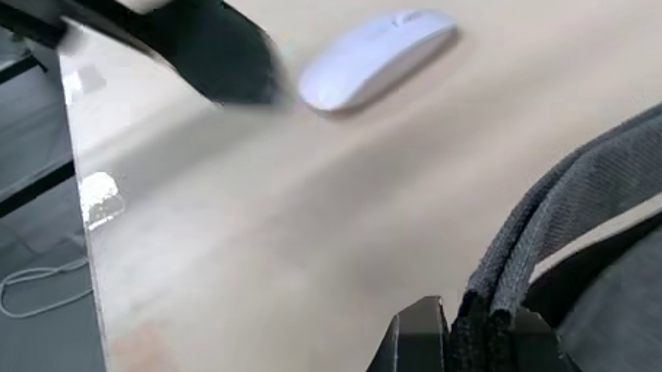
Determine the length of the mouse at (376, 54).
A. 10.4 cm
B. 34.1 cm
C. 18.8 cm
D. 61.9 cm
A. 10.4 cm
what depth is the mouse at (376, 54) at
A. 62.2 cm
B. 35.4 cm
B. 35.4 cm
